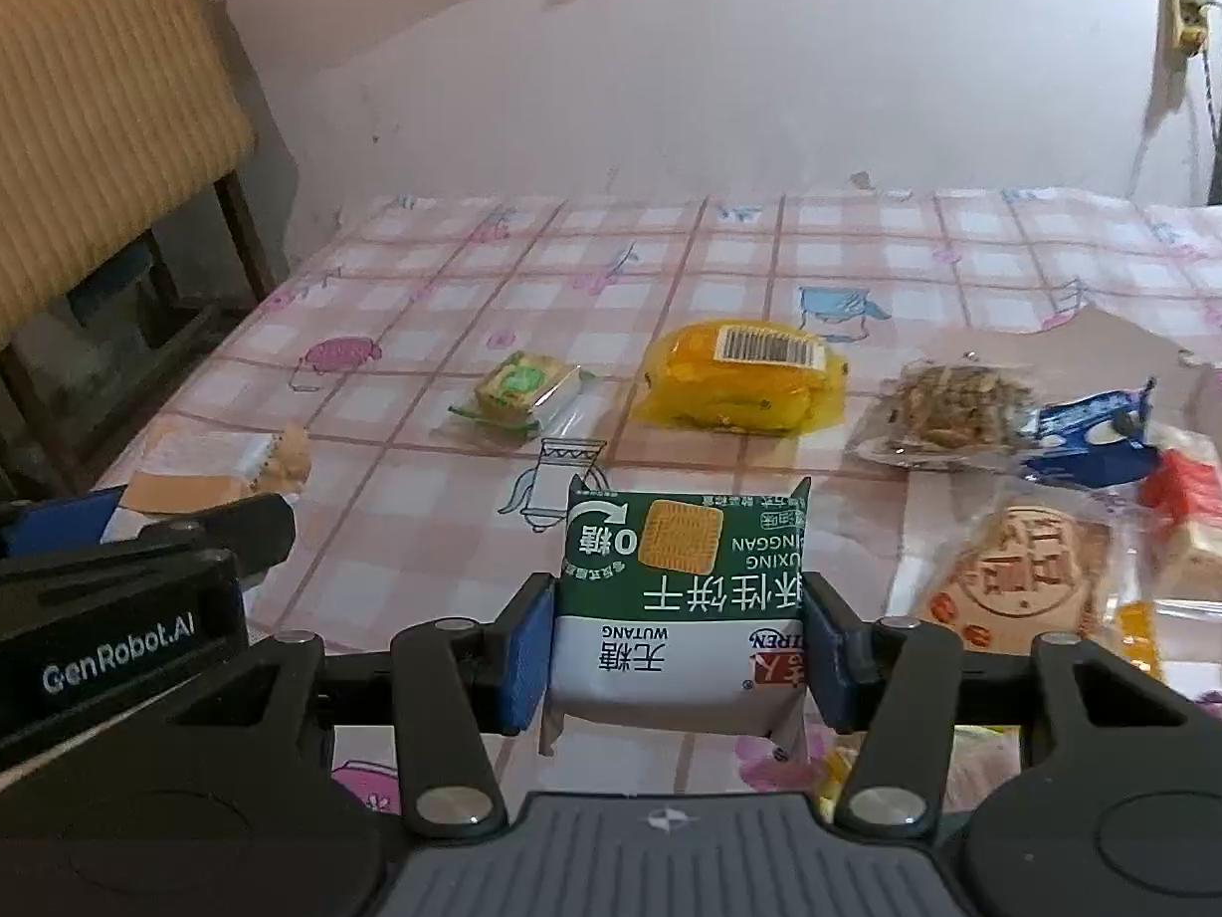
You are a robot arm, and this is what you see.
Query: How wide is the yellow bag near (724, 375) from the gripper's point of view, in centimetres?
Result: Roughly 5.1 cm.
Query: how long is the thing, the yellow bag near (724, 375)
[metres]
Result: Roughly 0.094 m.
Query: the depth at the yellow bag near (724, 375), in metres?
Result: Roughly 0.322 m.
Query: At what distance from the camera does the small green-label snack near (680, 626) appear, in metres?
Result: Roughly 0.114 m.
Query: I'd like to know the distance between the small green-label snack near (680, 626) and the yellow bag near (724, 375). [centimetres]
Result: Roughly 21.4 cm.
